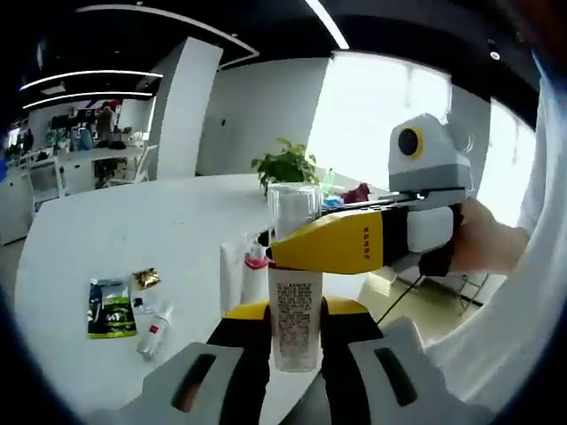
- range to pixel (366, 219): 7.2 centimetres
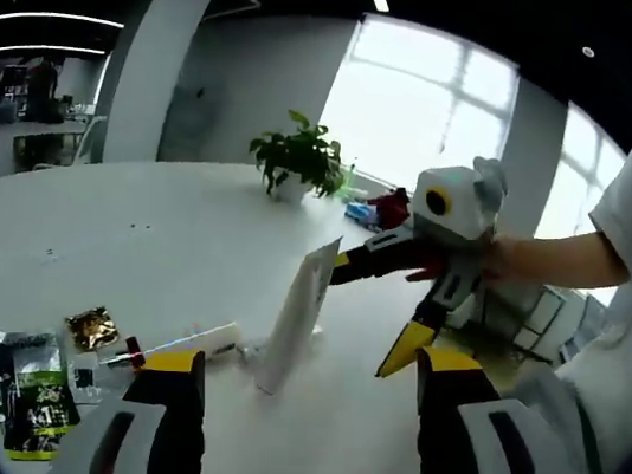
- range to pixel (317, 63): 217.3 centimetres
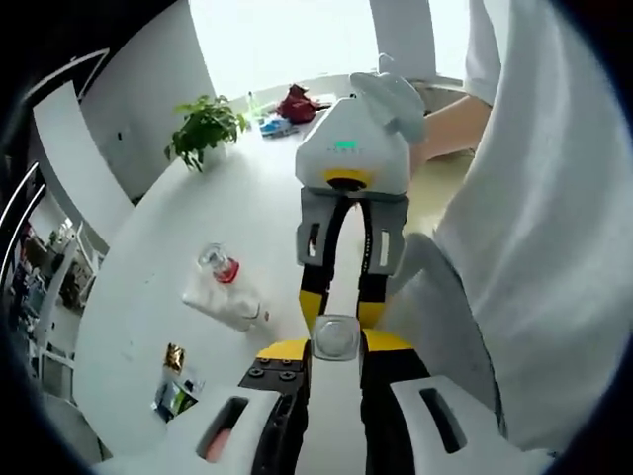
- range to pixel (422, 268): 24.0 centimetres
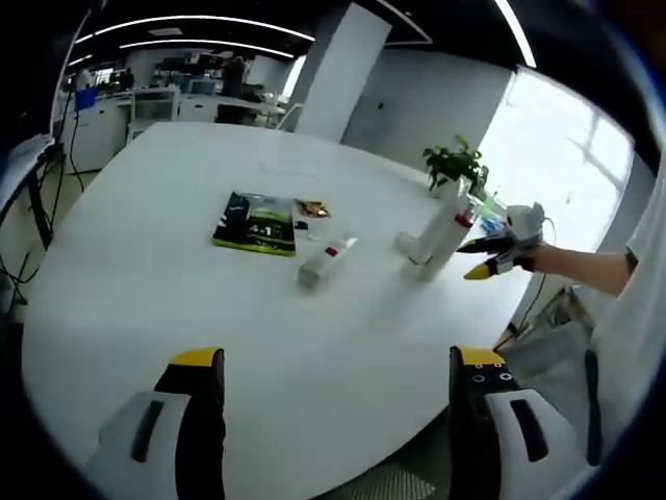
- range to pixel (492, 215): 135.8 centimetres
